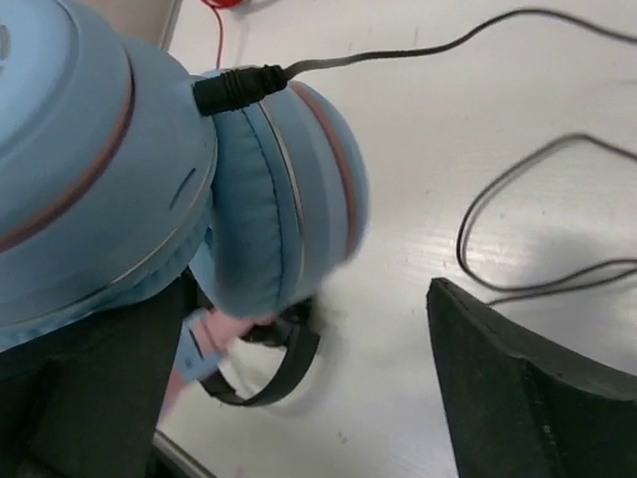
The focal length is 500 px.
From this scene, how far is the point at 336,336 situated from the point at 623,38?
26.1 cm

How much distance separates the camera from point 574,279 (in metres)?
0.270

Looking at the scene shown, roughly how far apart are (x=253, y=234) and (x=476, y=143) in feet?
0.755

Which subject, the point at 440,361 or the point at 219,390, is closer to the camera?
the point at 440,361

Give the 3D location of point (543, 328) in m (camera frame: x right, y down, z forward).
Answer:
(0.125, 0.050, 0.276)

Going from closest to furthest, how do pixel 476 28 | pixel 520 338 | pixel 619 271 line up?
pixel 520 338
pixel 619 271
pixel 476 28

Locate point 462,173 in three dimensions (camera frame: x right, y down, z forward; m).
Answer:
(0.094, -0.043, 0.325)

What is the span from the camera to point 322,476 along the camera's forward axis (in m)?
0.354

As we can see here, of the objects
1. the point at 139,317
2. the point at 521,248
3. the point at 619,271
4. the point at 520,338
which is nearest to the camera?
the point at 520,338

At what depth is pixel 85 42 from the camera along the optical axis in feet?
0.333

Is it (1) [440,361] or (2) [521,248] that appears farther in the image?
(2) [521,248]

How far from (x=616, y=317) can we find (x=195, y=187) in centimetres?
23.3

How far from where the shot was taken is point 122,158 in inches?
4.05

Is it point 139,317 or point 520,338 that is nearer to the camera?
point 520,338

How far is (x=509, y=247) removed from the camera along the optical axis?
29.7cm

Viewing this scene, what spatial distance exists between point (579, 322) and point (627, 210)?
6.4cm

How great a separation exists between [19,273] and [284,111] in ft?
0.253

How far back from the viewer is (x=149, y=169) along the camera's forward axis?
0.107 m

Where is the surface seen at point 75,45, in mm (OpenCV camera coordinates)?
(-49, -39, 100)

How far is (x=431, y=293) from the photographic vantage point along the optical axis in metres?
0.150

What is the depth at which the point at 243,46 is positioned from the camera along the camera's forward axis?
0.513m

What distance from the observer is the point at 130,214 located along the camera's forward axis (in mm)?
105

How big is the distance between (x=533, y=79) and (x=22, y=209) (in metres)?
0.299
